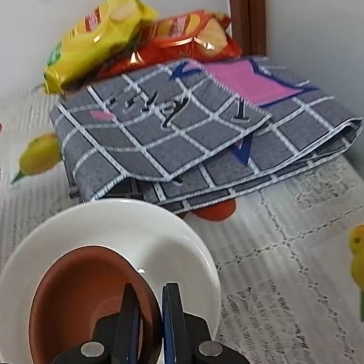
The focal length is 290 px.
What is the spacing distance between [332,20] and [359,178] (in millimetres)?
256

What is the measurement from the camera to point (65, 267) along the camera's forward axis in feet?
0.352

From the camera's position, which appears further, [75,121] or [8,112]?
[8,112]

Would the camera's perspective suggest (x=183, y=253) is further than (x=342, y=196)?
No

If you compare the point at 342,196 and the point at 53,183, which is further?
the point at 53,183

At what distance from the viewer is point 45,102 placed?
40.8cm

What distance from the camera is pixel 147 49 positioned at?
0.368 m

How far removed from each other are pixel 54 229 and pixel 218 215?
0.406ft

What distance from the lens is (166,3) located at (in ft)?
1.552

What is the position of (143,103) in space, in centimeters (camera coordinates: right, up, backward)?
(-3.7, 7.9, -28.6)

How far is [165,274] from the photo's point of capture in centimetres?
16.1

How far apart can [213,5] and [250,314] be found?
548mm

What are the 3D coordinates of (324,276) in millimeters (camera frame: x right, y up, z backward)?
(100, -62, -178)

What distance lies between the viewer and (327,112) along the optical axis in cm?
23.8

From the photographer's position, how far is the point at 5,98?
1.499ft

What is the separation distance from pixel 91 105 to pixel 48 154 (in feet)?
0.248

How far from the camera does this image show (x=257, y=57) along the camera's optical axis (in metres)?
0.348
